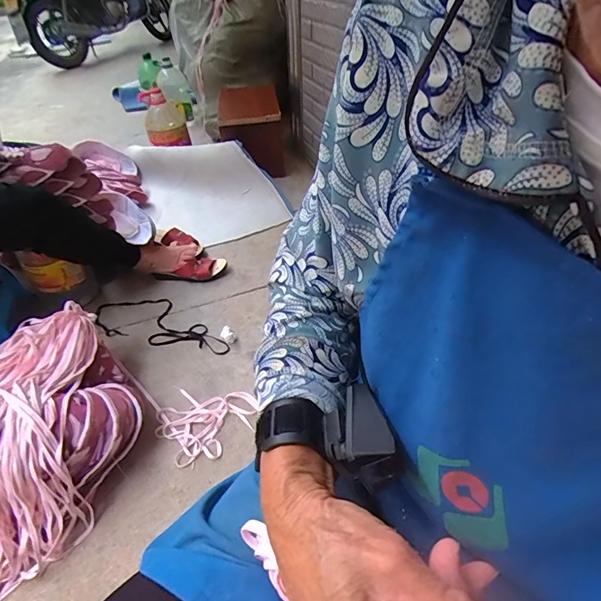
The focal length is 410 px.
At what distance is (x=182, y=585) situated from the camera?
31.4 cm

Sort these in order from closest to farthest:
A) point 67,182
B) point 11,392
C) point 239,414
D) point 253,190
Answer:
point 11,392, point 239,414, point 67,182, point 253,190

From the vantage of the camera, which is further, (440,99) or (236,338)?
(236,338)

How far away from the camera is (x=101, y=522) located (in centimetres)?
72.9

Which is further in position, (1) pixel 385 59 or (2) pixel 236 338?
(2) pixel 236 338

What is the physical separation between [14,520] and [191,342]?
0.505m

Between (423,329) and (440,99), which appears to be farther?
(423,329)

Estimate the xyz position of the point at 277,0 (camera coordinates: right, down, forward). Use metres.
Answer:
(-0.110, -1.412, 1.925)

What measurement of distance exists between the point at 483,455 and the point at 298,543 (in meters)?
0.105

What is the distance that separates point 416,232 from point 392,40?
0.106m

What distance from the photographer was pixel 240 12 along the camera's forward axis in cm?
182.9

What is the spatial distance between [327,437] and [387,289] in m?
0.101

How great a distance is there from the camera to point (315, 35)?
1.470m

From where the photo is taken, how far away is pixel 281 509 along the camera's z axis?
213 millimetres

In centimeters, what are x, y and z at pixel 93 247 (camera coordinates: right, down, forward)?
(-57.4, -14.8, 113.2)

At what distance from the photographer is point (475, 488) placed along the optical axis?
223mm

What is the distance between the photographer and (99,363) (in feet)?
2.863

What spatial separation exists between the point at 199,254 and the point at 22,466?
821 millimetres

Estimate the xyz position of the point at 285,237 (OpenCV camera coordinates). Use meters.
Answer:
(-0.014, -0.055, 0.358)

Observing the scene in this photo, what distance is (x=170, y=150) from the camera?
1.696m

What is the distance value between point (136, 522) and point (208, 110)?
1.832 m

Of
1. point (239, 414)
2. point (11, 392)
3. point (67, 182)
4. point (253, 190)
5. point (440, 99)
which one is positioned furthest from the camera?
point (253, 190)

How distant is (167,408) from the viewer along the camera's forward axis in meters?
0.897
